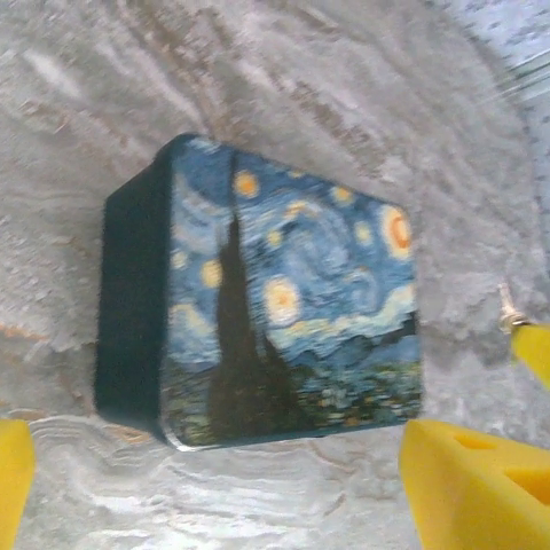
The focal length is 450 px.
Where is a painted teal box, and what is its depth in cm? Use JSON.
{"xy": [258, 309], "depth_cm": 19.7}
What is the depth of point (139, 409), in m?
0.175
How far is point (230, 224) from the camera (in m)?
0.195
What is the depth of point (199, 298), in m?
0.180
